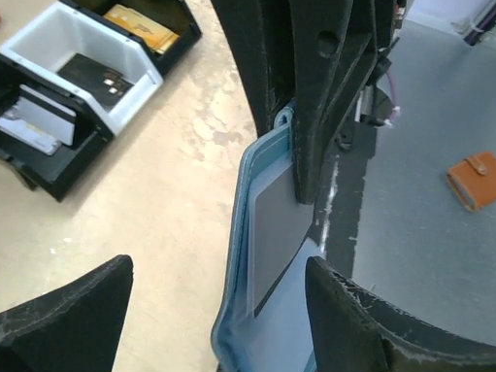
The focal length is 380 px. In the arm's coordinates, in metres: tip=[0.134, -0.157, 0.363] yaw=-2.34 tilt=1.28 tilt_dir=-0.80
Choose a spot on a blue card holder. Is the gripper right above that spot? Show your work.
Blue card holder: at (265, 349)
Going straight down, the gripper lands at: (219, 265)
Offset right in the picture ≈ 0.024 m
Offset up in the picture ≈ -0.028 m
Picture right, in the arm's axes = (cos(yaw), sin(yaw)) = (cos(-2.34), sin(-2.34)) = (-0.696, -0.718)
Picture up, in the arm's axes = (-sin(yaw), cos(yaw)) = (0.718, -0.696)
Move = offset right * picture right + offset up * picture up = 0.024 * (-0.696, -0.718) + (-0.028) * (0.718, -0.696) = (-0.037, 0.002) m
Goal = tip + move = (0.134, -0.157) + (-0.037, 0.002) = (0.097, -0.155) m
Length of the move = sqrt((-0.037)^2 + 0.002^2) = 0.037 m
Lined up (within 0.02 m)? 0.037 >= 0.02, so no
